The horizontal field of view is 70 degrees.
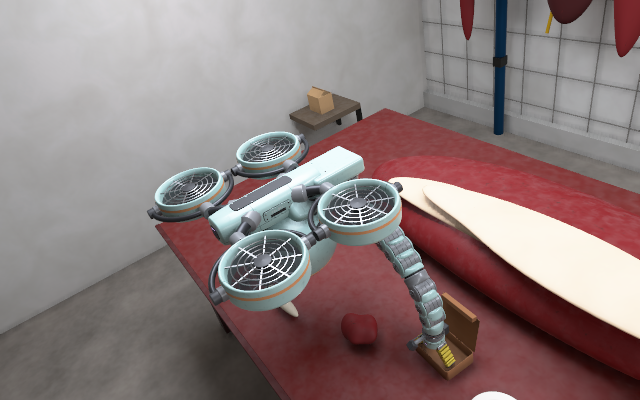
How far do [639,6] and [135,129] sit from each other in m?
3.308

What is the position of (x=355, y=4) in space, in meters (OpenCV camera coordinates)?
(0.314, -1.729, 4.078)

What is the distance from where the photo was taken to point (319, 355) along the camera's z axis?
1.664m

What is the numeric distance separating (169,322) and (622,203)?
8.990 feet

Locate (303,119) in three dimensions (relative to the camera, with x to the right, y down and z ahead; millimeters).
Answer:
(-142, -691, 3958)

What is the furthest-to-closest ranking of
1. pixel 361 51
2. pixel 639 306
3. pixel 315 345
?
pixel 361 51, pixel 315 345, pixel 639 306

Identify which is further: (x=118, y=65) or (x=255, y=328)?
(x=118, y=65)

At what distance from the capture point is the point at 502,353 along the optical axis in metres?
1.528

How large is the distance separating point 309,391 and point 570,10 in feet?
9.003

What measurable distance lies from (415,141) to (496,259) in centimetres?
131.6

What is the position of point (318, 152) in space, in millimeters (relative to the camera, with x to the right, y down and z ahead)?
(-9, -299, 2902)

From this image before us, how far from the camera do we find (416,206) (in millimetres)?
1881

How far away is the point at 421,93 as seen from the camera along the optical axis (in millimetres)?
4974

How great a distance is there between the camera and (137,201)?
3.618 meters

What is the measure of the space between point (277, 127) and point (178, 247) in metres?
1.970

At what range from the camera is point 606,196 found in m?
2.047

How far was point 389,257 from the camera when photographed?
1434mm

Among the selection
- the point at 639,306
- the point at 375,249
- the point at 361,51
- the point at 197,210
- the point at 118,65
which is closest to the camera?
the point at 639,306

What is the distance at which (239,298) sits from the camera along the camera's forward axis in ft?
3.639

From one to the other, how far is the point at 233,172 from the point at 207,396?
159.5 centimetres

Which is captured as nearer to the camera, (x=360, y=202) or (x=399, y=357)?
(x=360, y=202)

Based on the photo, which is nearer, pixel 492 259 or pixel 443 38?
pixel 492 259

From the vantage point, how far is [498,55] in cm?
387.4
